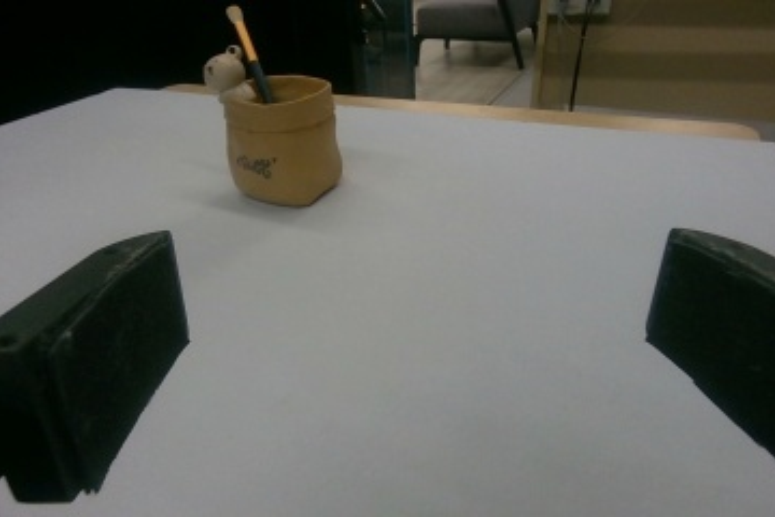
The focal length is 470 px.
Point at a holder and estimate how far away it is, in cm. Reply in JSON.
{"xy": [285, 138], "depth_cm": 31.4}
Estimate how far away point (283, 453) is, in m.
0.181
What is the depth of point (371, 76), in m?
1.784
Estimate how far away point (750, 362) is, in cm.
7.0
